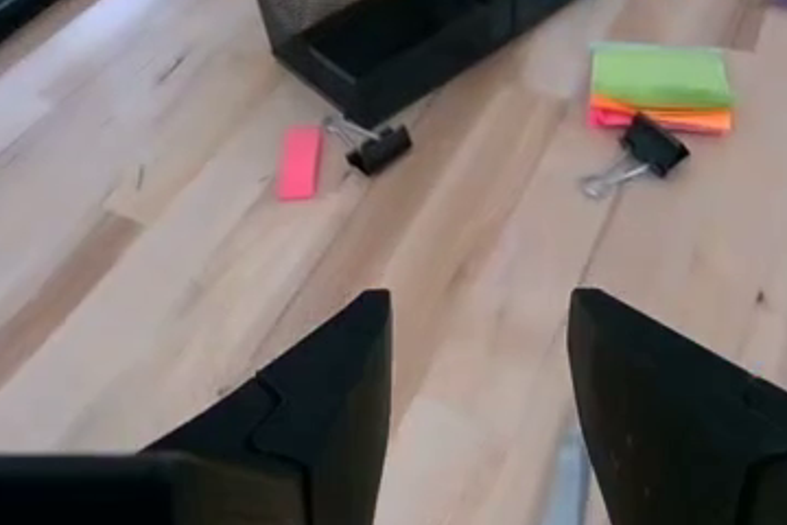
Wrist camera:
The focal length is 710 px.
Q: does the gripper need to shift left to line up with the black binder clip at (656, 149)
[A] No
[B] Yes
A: [A]
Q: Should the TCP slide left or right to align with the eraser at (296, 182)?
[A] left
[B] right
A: [A]
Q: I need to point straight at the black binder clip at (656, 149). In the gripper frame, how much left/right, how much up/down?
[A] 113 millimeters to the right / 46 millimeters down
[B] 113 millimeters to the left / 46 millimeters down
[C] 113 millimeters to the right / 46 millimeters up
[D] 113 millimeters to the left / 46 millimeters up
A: [A]
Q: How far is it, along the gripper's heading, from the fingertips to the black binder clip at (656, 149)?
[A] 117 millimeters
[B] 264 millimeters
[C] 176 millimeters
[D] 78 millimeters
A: [B]
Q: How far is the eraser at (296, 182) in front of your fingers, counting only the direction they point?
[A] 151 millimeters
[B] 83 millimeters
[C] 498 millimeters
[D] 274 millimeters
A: [D]
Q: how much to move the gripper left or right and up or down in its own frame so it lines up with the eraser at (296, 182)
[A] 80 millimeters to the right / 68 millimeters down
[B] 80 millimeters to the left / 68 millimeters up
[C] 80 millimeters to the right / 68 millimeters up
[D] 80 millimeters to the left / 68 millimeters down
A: [D]
